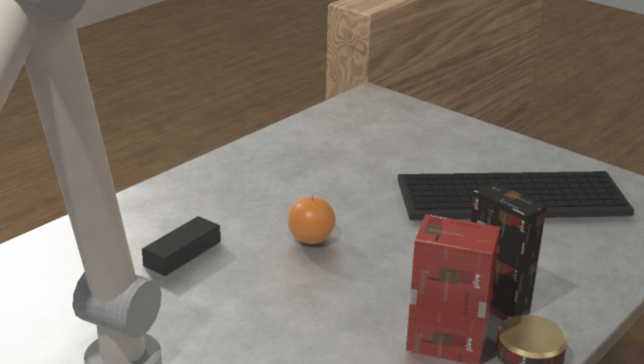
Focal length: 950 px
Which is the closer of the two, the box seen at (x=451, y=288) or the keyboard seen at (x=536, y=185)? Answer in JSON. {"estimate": "box"}
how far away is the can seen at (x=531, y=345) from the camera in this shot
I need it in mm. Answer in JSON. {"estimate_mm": 1138}
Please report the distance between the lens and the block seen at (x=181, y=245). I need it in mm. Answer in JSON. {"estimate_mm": 1329}
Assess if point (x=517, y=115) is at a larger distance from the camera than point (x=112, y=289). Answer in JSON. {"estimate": true}
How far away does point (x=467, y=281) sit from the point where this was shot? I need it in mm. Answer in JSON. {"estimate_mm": 1107}
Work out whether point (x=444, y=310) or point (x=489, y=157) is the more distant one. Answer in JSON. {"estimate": "point (x=489, y=157)"}
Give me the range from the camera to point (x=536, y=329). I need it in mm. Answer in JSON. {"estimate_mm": 1167}
